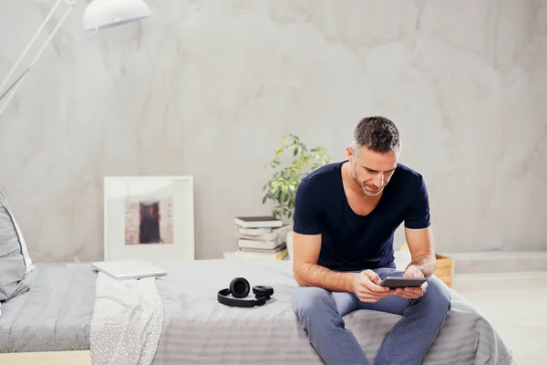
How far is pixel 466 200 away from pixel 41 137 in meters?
2.70

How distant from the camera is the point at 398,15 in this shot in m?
4.35

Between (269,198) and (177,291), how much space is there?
138 cm

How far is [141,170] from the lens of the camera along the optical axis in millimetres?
4117

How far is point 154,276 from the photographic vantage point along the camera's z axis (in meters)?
2.87

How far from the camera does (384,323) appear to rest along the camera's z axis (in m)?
2.37

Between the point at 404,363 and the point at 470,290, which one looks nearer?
the point at 404,363

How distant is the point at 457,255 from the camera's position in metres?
4.51

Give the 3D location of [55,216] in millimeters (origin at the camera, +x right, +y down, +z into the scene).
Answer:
(-1274, 199, 4043)

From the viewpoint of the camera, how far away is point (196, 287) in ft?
8.94

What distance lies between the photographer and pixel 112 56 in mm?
4023

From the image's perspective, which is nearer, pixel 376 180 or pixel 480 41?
pixel 376 180

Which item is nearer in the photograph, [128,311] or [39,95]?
[128,311]

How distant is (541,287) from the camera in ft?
14.5

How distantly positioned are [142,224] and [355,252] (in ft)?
5.86

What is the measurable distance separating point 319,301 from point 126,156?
7.02 ft

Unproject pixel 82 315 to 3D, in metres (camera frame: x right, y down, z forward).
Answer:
(-0.66, 0.46, 2.38)

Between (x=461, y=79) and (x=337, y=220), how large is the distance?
7.83 ft

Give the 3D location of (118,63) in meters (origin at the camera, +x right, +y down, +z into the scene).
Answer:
(-0.90, -0.69, 4.03)

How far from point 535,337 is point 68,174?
2.68 metres

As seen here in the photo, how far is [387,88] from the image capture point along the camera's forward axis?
14.4 ft
